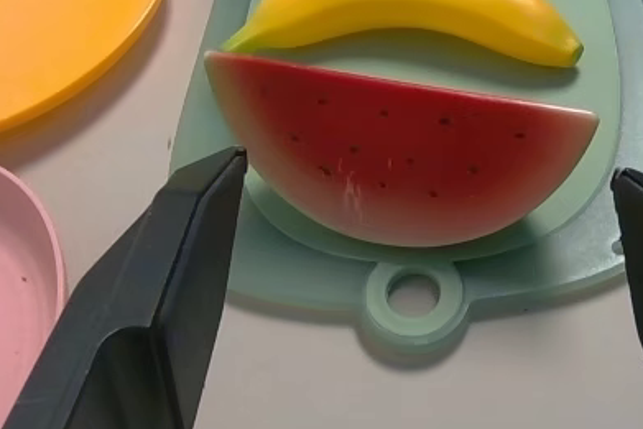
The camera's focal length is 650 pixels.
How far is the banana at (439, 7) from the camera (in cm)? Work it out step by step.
Actual span ≈ 13.7 cm
Edges: (264, 0), (558, 13)
Apparent span = √((558 - 264)² + (13 - 0)²) = 294 px
Distance = focal length × actual span / apparent span = 650 × 13.7 / 294 = 30.3 cm
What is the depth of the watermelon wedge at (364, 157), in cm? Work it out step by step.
Actual span ≈ 11.2 cm
Edges: (235, 136), (556, 189)
Apparent span = √((556 - 235)² + (189 - 136)²) = 325 px
Distance = focal length × actual span / apparent span = 650 × 11.2 / 325 = 22.4 cm
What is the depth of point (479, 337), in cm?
22.3
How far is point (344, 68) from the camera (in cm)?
31.0
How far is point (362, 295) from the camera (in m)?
0.23
